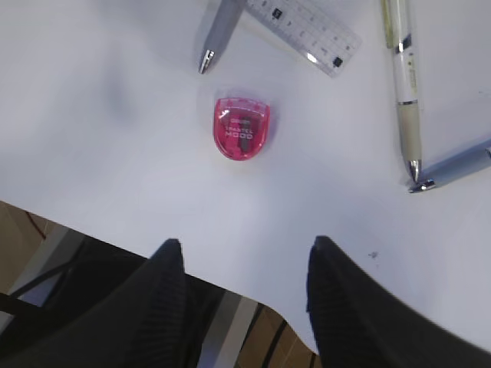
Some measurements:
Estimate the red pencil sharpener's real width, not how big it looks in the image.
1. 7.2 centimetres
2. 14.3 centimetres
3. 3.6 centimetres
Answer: 3. 3.6 centimetres
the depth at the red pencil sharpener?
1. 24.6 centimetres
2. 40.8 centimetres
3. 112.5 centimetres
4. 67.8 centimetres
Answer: 1. 24.6 centimetres
